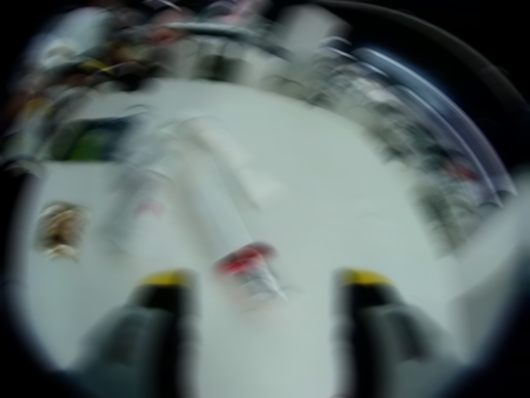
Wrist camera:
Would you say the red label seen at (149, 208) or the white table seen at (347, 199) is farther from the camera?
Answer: the white table
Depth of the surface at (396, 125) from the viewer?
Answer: 3.064m
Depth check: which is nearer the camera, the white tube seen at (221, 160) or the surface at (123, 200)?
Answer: the surface at (123, 200)
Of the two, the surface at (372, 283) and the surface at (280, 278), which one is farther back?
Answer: the surface at (280, 278)
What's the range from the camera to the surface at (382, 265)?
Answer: 0.227m
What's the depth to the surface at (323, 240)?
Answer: 0.214m
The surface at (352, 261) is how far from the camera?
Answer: 0.210m
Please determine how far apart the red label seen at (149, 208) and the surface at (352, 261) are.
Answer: 0.256m
